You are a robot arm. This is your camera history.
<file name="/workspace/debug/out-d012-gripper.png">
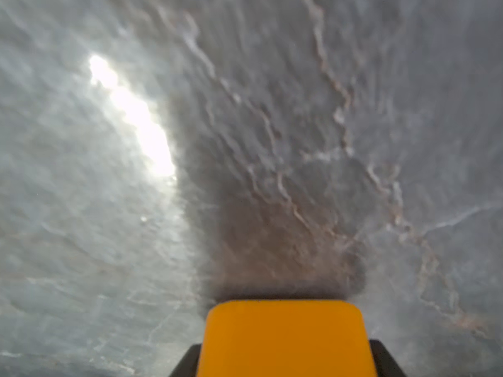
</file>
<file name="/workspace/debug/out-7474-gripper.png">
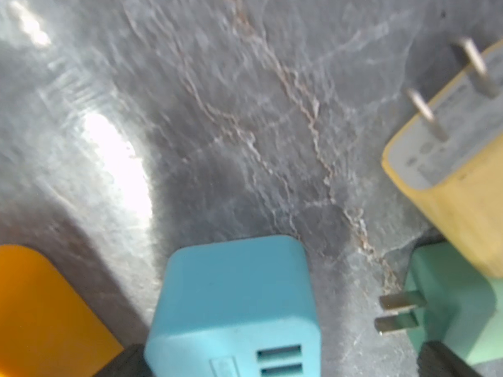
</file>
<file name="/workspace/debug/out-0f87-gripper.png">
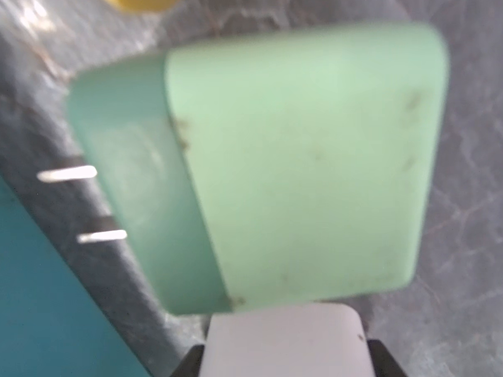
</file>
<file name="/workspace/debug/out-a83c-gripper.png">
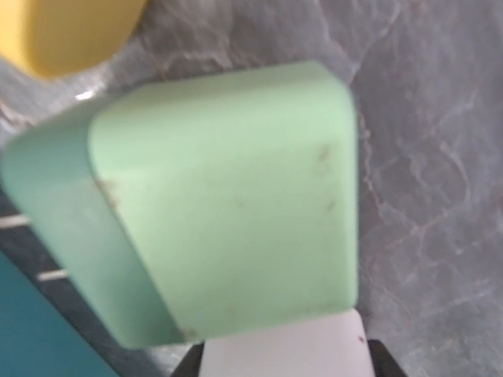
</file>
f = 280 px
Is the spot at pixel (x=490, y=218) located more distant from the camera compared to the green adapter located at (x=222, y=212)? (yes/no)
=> Yes.
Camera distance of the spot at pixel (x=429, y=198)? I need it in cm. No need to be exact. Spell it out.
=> Seven centimetres.
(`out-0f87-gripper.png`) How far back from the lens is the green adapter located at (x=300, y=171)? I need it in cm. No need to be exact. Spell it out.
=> Four centimetres.
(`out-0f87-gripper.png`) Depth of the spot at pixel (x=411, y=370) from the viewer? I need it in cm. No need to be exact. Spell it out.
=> Ten centimetres.
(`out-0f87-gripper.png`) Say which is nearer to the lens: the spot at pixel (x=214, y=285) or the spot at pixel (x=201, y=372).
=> The spot at pixel (x=214, y=285).
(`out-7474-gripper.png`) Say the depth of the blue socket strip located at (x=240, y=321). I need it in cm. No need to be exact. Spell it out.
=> Seven centimetres.
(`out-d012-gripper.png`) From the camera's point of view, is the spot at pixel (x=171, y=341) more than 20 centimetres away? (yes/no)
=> No.
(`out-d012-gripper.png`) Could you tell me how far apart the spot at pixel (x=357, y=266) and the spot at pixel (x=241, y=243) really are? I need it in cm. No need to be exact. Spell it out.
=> Three centimetres.
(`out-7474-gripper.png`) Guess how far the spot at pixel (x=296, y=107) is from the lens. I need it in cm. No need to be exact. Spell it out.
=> Eight centimetres.
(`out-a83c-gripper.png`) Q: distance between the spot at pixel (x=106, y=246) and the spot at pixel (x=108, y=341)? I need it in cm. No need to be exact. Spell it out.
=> Eight centimetres.
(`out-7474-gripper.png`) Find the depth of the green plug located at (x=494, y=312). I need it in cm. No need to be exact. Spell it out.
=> Eight centimetres.
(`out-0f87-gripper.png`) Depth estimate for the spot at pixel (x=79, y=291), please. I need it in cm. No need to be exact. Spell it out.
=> Nine centimetres.
